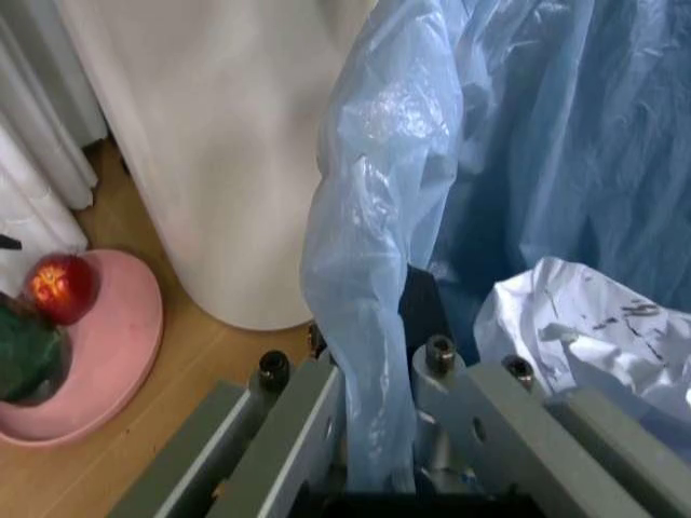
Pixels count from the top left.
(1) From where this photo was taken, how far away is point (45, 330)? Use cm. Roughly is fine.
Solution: 42 centimeters
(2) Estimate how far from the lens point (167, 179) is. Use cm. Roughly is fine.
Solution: 34 centimeters
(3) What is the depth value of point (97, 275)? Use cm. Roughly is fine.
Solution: 51 centimeters
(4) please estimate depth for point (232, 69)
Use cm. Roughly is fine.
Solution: 25 centimeters
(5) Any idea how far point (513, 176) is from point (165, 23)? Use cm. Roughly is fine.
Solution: 24 centimeters
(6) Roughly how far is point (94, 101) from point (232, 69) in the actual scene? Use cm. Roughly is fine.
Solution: 50 centimeters
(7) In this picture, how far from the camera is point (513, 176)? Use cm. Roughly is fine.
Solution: 20 centimeters
